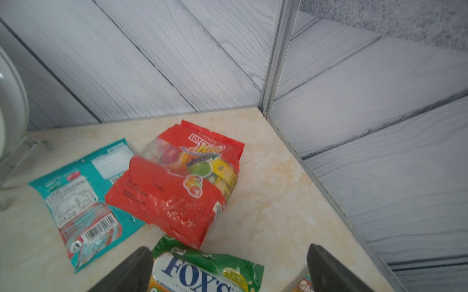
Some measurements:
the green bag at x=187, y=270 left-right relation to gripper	left
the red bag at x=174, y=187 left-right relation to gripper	left
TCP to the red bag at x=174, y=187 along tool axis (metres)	0.094
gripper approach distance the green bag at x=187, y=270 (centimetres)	4.7
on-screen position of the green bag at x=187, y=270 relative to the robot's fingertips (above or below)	below
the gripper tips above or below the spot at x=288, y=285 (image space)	above
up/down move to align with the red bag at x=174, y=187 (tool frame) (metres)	0.031 down
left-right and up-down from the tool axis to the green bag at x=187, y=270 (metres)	0.049 to the left, 0.099 down
